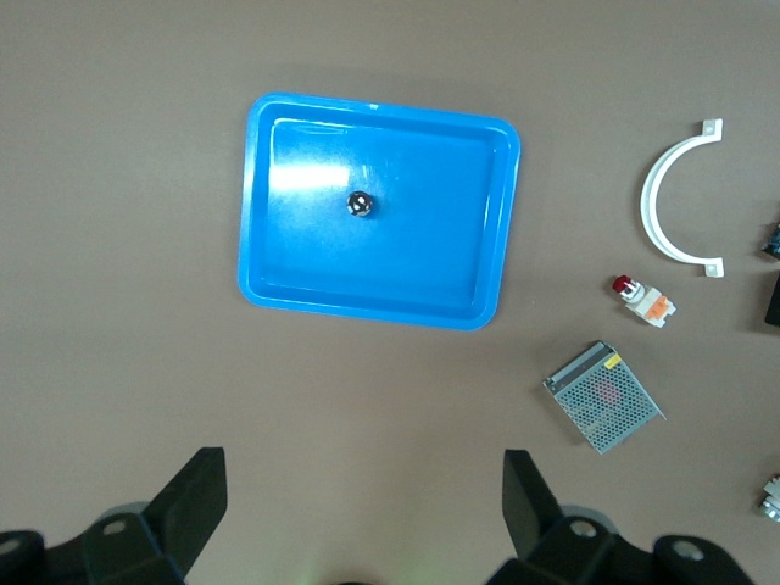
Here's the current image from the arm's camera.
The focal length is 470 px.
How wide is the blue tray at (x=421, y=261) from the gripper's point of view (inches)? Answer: ~13.0 in
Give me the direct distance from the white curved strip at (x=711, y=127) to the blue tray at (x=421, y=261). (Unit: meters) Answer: ~0.395 m
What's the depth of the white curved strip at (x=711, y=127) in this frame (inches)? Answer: ~22.8 in
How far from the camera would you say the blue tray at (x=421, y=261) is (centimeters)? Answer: ~62.4 cm
